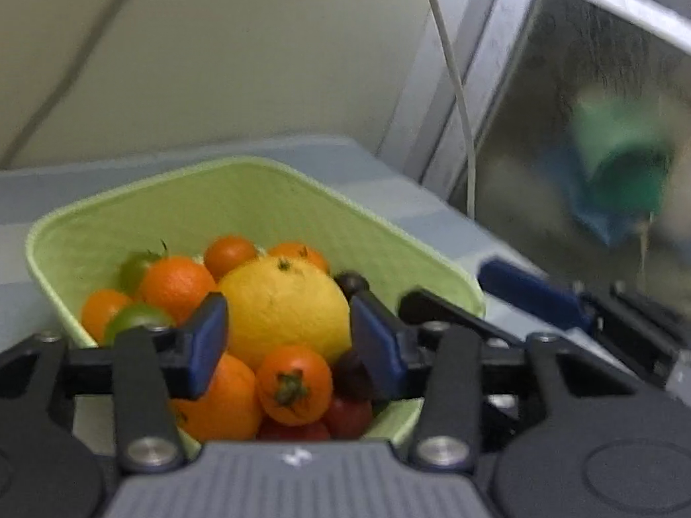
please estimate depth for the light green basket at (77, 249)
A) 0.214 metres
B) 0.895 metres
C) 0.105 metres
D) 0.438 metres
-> A) 0.214 metres
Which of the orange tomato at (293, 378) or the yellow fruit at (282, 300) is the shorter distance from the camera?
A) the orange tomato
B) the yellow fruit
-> A) the orange tomato
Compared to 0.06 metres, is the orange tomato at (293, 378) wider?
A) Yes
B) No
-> B) No
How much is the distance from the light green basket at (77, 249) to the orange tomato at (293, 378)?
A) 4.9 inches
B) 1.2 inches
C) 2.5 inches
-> A) 4.9 inches
